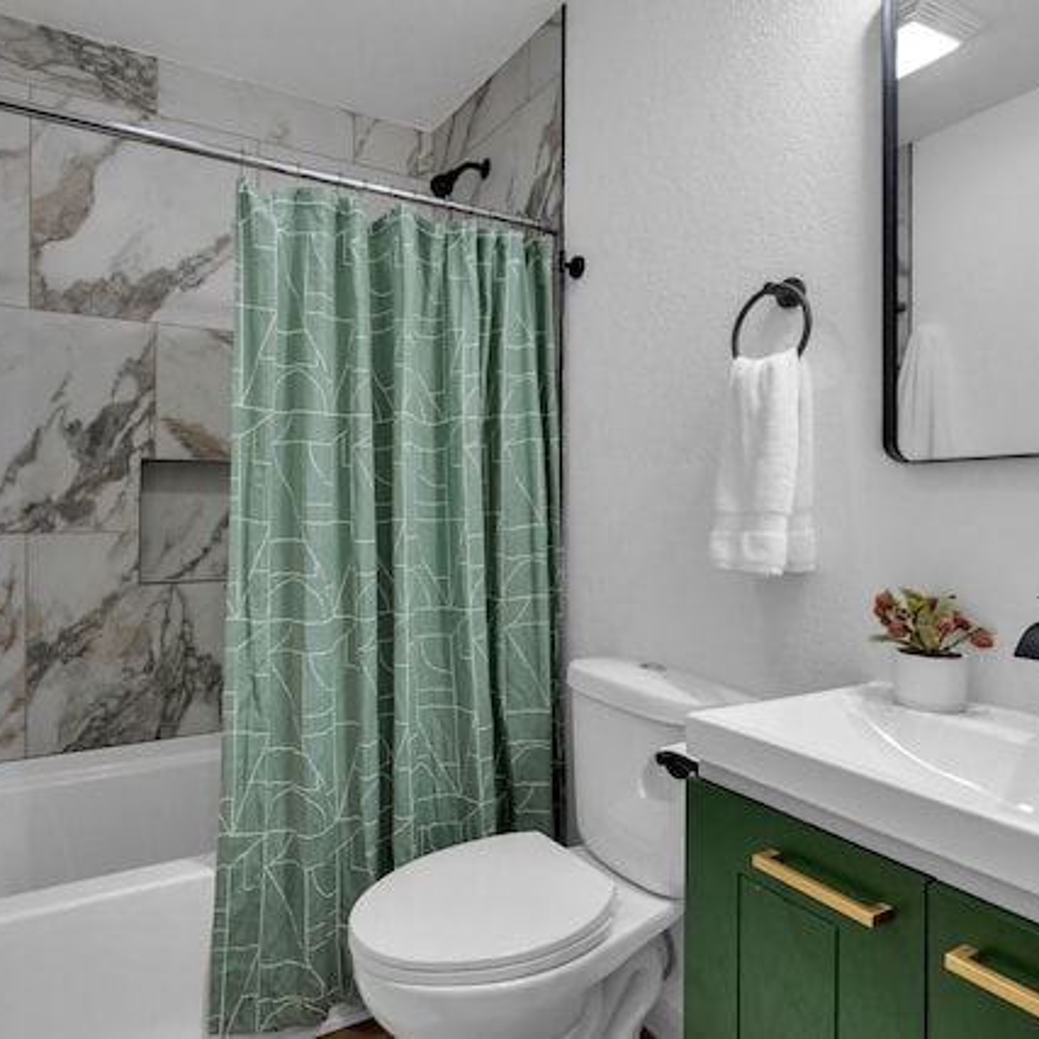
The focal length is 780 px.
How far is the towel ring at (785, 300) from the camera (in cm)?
142.7
